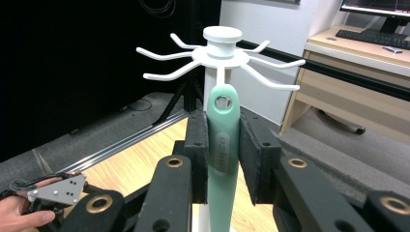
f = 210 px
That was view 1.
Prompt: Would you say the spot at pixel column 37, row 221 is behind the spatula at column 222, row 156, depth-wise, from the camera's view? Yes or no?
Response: Yes.

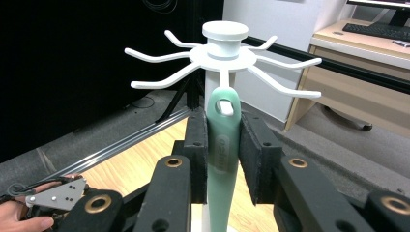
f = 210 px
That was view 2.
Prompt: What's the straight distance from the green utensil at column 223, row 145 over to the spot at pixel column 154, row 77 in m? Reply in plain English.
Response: Estimated: 1.80 metres.

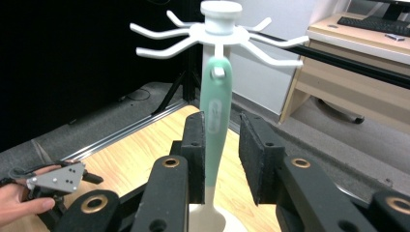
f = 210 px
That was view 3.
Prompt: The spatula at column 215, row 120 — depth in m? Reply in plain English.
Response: That's 0.11 metres.

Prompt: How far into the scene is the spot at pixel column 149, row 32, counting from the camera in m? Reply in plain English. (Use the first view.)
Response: About 1.56 metres.

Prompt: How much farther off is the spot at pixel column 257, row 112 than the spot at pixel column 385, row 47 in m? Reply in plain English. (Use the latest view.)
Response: 0.72 metres, approximately.

